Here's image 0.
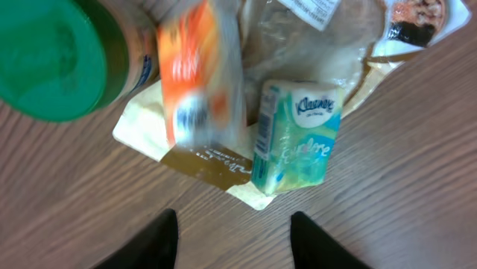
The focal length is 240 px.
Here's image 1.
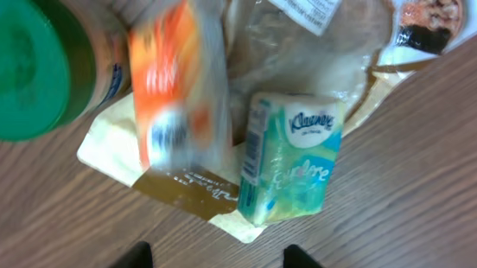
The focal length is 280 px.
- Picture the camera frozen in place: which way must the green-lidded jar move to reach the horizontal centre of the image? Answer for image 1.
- right
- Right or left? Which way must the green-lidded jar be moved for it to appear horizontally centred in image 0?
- right
